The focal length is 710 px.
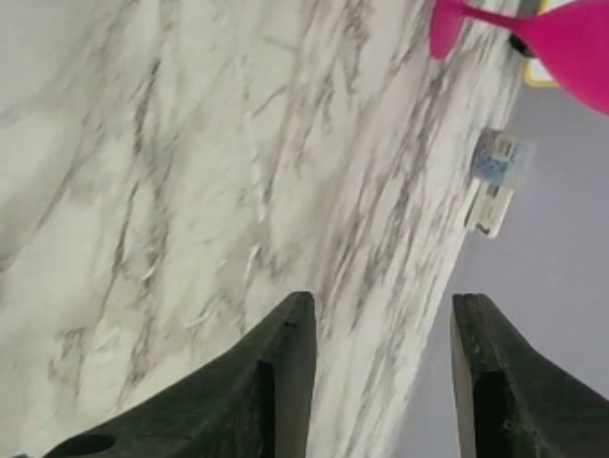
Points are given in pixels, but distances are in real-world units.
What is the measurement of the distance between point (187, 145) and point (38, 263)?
0.223 feet

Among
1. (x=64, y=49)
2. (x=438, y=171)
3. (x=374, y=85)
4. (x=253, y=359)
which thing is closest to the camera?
(x=253, y=359)

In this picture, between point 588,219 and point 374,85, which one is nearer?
point 374,85

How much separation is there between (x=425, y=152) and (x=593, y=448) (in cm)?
48.7

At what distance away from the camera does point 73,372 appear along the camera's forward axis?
248mm

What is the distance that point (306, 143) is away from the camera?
0.35 m

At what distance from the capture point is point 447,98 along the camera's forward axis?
54.9 cm

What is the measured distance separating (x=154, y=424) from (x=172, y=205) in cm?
18.6

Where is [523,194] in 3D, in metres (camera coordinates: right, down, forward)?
(0.265, -0.041, 0.835)

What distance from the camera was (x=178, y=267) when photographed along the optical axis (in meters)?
0.28

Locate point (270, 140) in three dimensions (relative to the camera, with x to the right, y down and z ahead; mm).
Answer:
(-14, -38, 314)

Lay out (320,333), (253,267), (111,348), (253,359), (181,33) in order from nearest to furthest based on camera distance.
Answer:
(253,359) → (181,33) → (111,348) → (253,267) → (320,333)

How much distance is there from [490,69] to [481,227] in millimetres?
213

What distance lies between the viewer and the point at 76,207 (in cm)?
22.2

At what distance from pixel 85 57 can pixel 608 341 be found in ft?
2.42

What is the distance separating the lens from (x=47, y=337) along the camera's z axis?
0.23 metres

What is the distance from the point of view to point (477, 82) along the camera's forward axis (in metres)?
0.62

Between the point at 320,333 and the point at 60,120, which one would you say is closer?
the point at 60,120

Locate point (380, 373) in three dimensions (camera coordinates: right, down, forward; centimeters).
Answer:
(7.2, 13.5, 66.5)

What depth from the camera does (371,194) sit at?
1.517 feet

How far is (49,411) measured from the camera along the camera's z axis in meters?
0.24

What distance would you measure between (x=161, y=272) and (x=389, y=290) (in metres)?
0.34

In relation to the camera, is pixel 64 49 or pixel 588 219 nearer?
pixel 64 49
